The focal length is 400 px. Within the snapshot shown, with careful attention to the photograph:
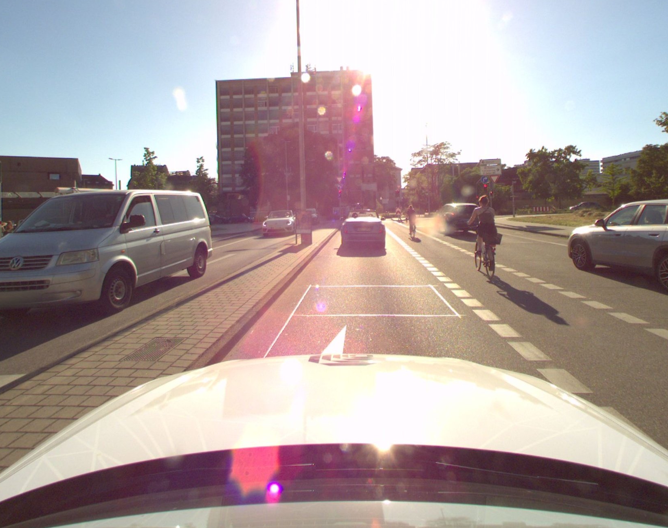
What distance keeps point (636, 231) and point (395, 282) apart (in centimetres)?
468

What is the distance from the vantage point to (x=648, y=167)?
2726 inches

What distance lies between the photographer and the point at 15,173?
1485 inches

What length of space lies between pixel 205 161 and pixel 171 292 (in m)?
27.4

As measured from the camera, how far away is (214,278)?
8.56 meters

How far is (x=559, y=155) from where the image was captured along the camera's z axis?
69780 millimetres

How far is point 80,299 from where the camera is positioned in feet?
19.0

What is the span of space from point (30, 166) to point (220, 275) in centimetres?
4142

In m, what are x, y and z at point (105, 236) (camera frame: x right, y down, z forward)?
(-3.48, -0.43, 6.02)

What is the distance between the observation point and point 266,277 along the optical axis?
313 inches

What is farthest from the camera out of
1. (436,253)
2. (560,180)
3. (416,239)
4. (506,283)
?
(560,180)

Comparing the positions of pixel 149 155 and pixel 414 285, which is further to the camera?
pixel 149 155

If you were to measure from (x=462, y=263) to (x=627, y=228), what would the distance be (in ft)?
12.0

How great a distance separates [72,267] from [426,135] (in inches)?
1994

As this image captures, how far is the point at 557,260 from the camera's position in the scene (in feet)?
35.4

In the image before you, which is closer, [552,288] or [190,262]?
[552,288]

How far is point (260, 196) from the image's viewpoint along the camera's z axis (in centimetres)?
7421

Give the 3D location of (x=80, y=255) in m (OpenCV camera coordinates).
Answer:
(-3.80, -0.14, 5.96)

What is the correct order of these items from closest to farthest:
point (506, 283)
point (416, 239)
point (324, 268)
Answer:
point (506, 283)
point (324, 268)
point (416, 239)

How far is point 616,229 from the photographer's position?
8.10m

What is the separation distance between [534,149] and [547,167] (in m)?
4.27

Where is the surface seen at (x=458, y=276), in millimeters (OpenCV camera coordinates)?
(2649, 240, 8586)

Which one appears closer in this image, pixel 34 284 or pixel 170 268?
pixel 34 284
